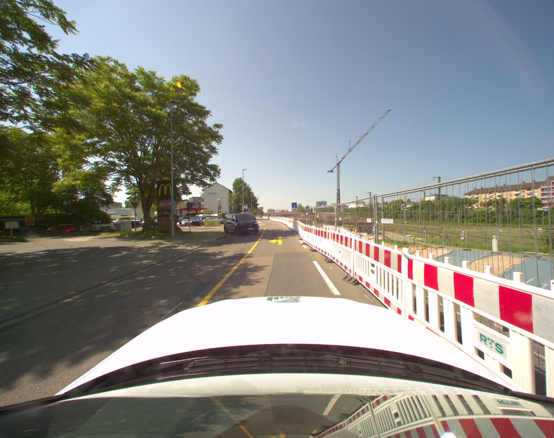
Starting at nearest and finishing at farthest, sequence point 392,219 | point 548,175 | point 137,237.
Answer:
point 548,175
point 392,219
point 137,237

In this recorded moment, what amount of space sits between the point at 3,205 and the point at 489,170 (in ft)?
125

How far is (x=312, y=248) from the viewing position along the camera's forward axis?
30.1ft

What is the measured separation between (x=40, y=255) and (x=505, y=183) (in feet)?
46.3

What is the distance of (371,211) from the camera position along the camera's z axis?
4.88 m

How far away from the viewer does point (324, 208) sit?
9.90m

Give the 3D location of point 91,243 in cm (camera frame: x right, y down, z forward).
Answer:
(-1158, 155, 1266)

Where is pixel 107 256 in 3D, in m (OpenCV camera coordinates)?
(-6.99, 1.56, 8.38)

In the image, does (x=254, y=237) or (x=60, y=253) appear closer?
(x=60, y=253)

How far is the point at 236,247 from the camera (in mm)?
10908

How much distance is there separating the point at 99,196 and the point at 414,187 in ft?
94.8

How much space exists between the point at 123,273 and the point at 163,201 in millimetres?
12257

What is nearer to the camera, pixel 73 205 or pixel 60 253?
pixel 60 253

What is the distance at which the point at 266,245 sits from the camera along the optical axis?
11226 millimetres

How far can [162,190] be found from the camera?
16.9 metres

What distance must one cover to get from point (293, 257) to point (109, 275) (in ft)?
18.7

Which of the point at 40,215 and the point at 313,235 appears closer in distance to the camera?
the point at 313,235

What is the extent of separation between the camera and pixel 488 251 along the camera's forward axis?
219 cm

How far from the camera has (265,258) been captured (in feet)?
25.8

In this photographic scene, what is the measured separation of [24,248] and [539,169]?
18.8 meters

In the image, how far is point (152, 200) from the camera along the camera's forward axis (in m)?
17.9

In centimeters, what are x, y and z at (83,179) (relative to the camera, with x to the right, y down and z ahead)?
(-1428, -273, 1496)

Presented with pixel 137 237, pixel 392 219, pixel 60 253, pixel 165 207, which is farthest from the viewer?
pixel 165 207
